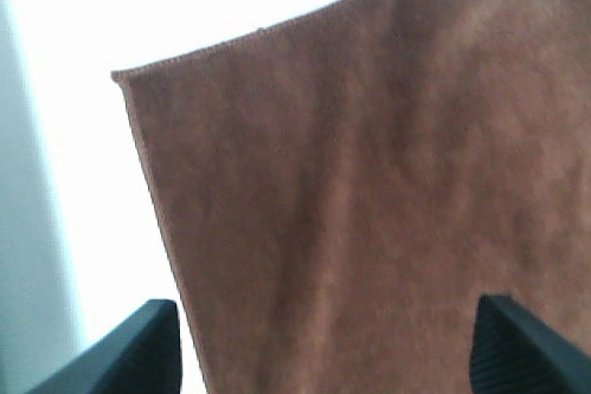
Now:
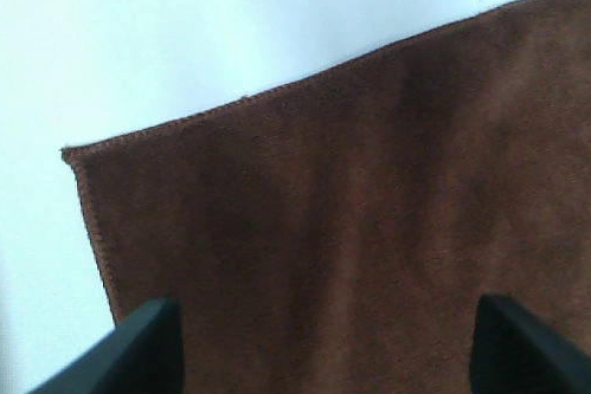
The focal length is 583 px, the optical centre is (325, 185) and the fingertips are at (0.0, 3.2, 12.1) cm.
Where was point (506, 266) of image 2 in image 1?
[478, 167]
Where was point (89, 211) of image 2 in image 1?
[134, 121]
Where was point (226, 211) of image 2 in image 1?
[246, 121]
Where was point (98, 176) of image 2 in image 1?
[141, 93]
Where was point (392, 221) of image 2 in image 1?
[383, 129]
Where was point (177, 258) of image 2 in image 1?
[206, 160]
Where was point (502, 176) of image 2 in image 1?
[475, 92]
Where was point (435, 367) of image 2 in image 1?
[420, 249]
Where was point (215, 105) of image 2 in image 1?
[235, 36]
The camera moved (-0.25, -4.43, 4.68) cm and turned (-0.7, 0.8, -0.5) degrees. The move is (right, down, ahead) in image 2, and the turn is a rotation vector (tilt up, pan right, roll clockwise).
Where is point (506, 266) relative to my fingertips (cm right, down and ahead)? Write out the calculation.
Match in image 1: (478, 167)
Lens distortion: small
With the camera's turn undone = (478, 167) rotated by (0.7, -0.8, 0.5) degrees = (470, 161)
Disparity in y = 161 − 266 = -105 px
Pixels from centre = 161 − 185 = -24 px
Depth = (focal length × move down − pixels from centre × move ahead) ÷ disparity = (583 × (-4.43) − (-24) × 4.68) ÷ (-105) = (-2582.69 − (-112.32)) ÷ (-105) = -2470.37 ÷ (-105) = 23.5 cm
Right of the camera = (x − centre x) × depth ÷ focal length = (506 − 325) × 23.5 ÷ 583 = 7.3 cm
Down from the camera = (y − centre y) × depth ÷ focal length = (266 − 185) × 23.5 ÷ 583 = 3.3 cm
Offset = (right, down, depth) − fingertips = (7.3, 3.3, 23.5) − (0.0, 3.2, 12.1) = (7.3, 0.1, 11.4) cm
Between the fingers? no
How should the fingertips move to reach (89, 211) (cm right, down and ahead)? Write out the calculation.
Match in image 1: (134, 121)
Lens distortion: small
With the camera's turn undone = (134, 121) rotated by (0.7, -0.8, 0.5) degrees = (125, 112)
Disparity in y = 112 − 211 = -99 px
Pixels from centre = 112 − 185 = -73 px
Depth = (focal length × move down − pixels from centre × move ahead) ÷ disparity = (583 × (-4.43) − (-73) × 4.68) ÷ (-99) = (-2582.69 − (-341.64)) ÷ (-99) = -2241.05 ÷ (-99) = 22.6 cm
Right of the camera = (x − centre x) × depth ÷ focal length = (89 − 325) × 22.6 ÷ 583 = -9.1 cm
Down from the camera = (y − centre y) × depth ÷ focal length = (211 − 185) × 22.6 ÷ 583 = 1.0 cm
Offset = (right, down, depth) − fingertips = (-9.1, 1.0, 22.6) − (0.0, 3.2, 12.1) = (-9.1, -2.2, 10.5) cm
Between the fingers? no
